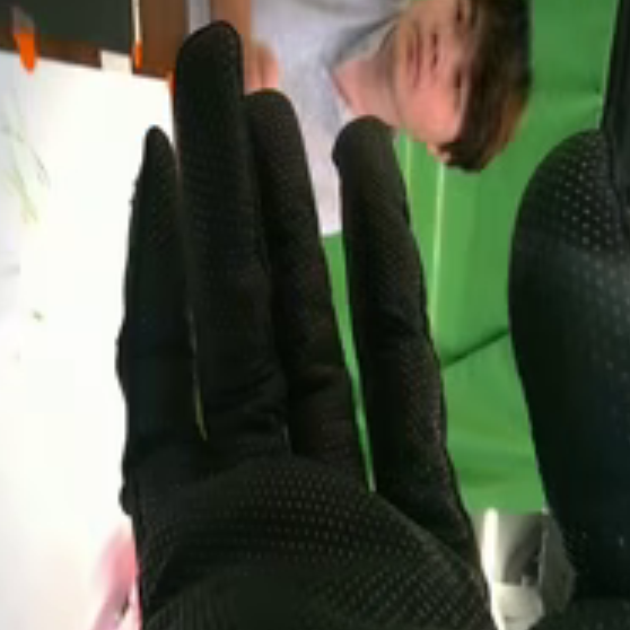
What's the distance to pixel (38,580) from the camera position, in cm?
Estimated at 22.9 cm.
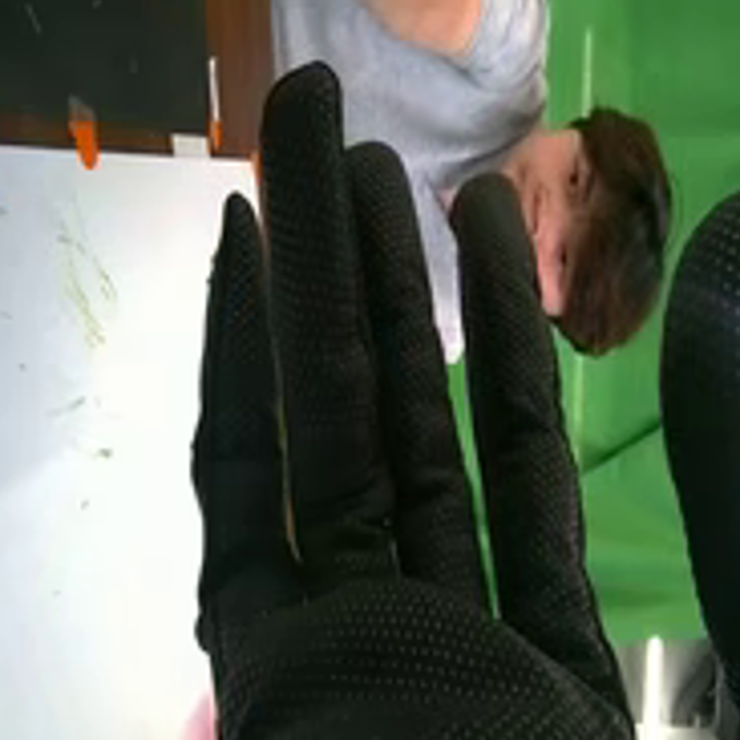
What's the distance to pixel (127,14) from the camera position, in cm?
Estimated at 26.3 cm.
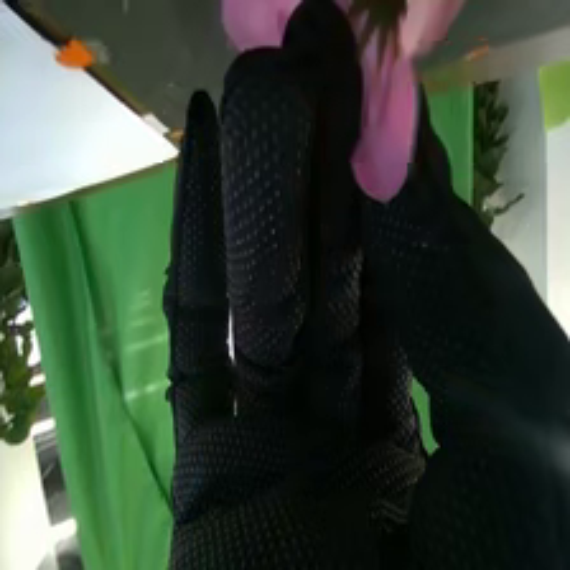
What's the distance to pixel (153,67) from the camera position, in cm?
Estimated at 12.4 cm.
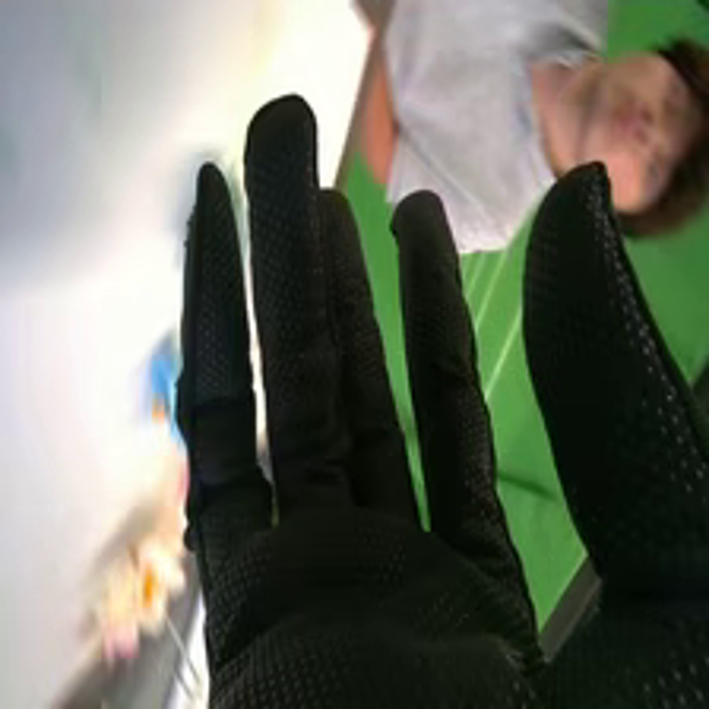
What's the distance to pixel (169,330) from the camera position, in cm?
Estimated at 21.6 cm.
